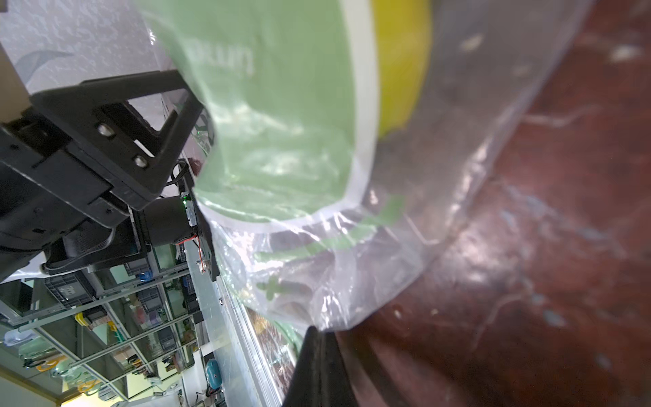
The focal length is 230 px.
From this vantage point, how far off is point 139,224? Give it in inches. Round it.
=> That's 12in.
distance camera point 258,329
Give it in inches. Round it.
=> It's roughly 8in from the lens.
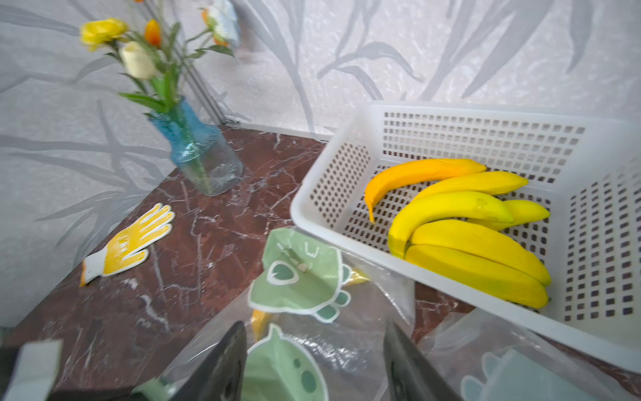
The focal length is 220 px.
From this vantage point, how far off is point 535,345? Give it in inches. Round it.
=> That's 10in.
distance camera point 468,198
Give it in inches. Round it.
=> It's roughly 12in from the lens.
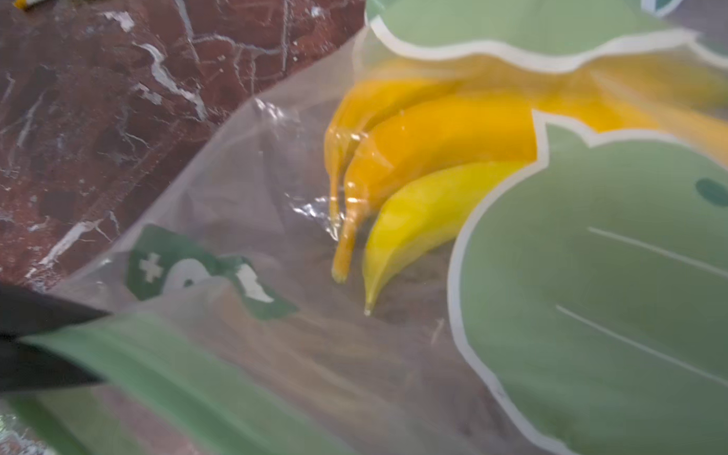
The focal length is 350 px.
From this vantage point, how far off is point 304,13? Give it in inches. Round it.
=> That's 11in.
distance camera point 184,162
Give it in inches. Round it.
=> It's roughly 9in from the lens.
